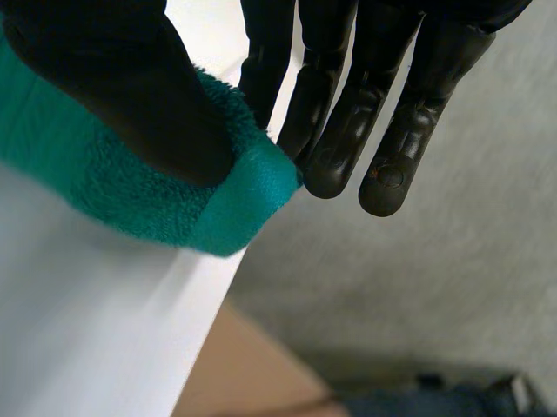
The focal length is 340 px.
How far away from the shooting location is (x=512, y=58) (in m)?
0.537

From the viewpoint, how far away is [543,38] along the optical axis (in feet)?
1.678

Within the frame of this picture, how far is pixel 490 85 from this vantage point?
22.24 inches
